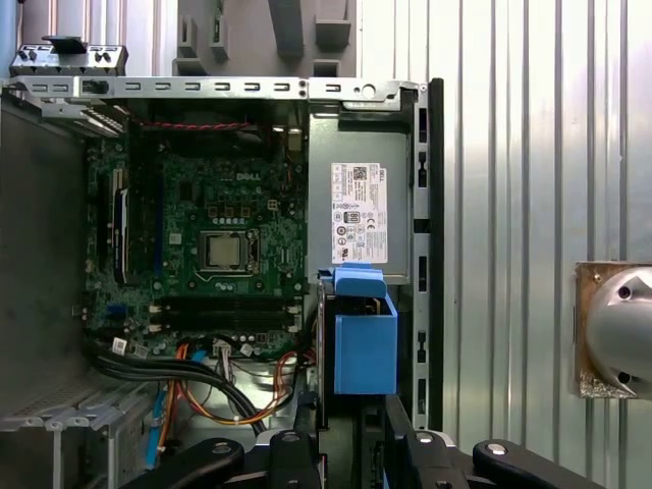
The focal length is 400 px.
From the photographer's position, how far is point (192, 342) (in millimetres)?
431

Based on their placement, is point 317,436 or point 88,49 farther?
point 88,49

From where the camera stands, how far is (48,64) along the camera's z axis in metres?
0.329

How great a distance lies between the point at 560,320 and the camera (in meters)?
0.471

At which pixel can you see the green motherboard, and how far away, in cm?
[205,245], 44.4 cm

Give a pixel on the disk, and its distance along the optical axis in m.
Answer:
[363, 341], 0.127 m

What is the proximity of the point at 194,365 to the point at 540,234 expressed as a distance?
41.1 centimetres

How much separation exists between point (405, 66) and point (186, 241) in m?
0.325

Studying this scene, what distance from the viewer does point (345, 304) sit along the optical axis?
0.135 meters

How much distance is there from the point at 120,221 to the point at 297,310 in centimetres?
19.6

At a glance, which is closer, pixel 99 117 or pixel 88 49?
pixel 88 49

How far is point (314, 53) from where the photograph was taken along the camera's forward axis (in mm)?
465

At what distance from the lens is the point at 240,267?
44.5 centimetres

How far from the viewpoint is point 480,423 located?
0.469 metres

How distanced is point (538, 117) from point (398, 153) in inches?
10.51

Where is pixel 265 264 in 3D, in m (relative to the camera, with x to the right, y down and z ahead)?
(-0.068, 0.016, 0.448)

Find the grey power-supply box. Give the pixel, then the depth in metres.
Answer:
(357, 215), 0.311 metres

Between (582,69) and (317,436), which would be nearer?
(317,436)

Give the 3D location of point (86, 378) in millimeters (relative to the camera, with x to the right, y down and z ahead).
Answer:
(-259, 139, 429)

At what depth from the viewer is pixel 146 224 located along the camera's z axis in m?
0.411
